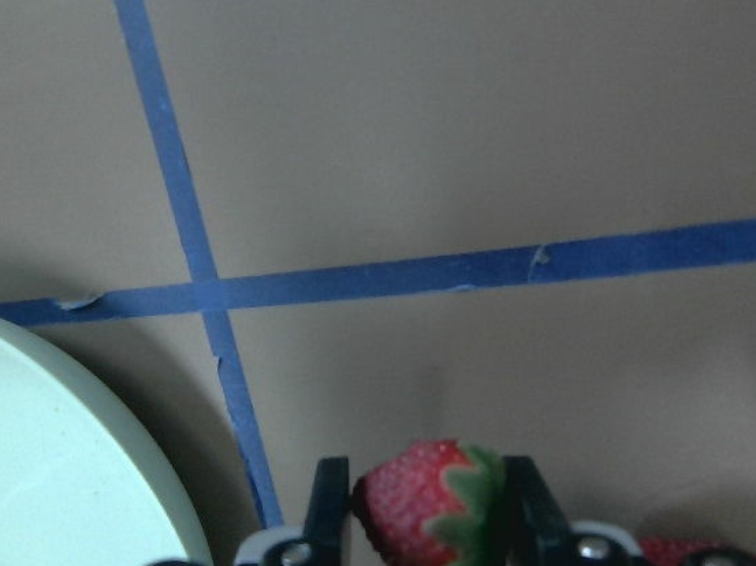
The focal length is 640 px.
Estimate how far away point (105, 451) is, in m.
0.217
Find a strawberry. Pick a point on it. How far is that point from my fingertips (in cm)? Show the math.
Where the fingertips would meet: at (424, 495), depth ≈ 16.0 cm
Strawberry: at (427, 507), depth ≈ 12.7 cm
Ahead = object depth - fingertip depth = 12.7 - 16.0 = -3.3 cm
Right of the fingertips ≈ -0.2 cm
Down from the fingertips ≈ -1.0 cm
Distance = √(ahead² + right² + down²) = √((-3.3)² + (-0.2)² + (-1.0)²) = 3.5 cm
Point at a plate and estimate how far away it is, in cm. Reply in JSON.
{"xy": [63, 498], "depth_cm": 23.6}
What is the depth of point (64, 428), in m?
0.221
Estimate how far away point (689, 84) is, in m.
0.128
